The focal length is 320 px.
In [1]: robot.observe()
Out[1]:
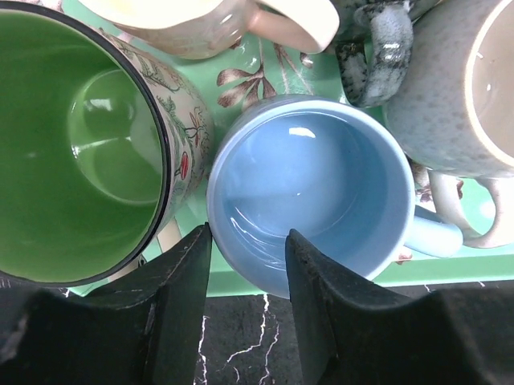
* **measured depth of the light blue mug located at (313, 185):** 7.5 inches
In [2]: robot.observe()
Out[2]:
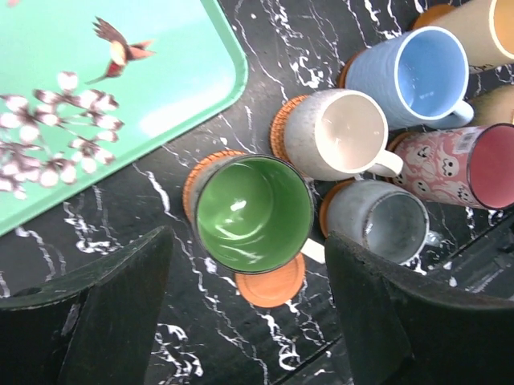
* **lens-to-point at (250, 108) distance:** 14.5 inches
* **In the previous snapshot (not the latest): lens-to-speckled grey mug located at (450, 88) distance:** 5.1 inches
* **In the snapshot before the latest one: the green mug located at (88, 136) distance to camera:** 8.2 inches
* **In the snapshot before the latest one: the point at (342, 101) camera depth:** 8.1 inches
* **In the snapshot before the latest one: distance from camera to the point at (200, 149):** 6.3 inches
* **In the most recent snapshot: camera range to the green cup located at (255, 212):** 14.2 inches
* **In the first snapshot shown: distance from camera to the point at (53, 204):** 6.6 inches
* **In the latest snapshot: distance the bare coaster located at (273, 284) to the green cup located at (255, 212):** 3.9 inches
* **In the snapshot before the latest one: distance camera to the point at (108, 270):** 4.7 inches
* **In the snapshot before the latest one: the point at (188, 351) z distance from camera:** 3.8 inches
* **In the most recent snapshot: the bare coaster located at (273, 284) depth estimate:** 15.3 inches
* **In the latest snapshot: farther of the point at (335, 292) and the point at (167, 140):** the point at (167, 140)
